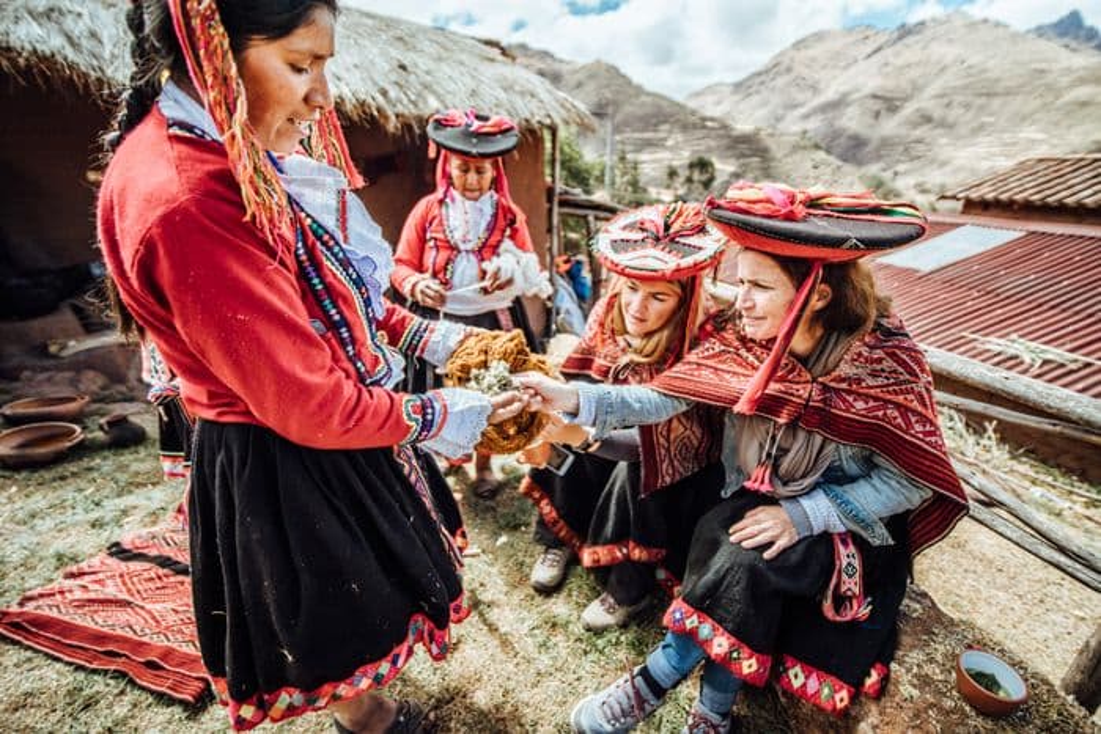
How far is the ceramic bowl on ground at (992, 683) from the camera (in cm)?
161.3
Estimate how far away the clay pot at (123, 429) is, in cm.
430.5
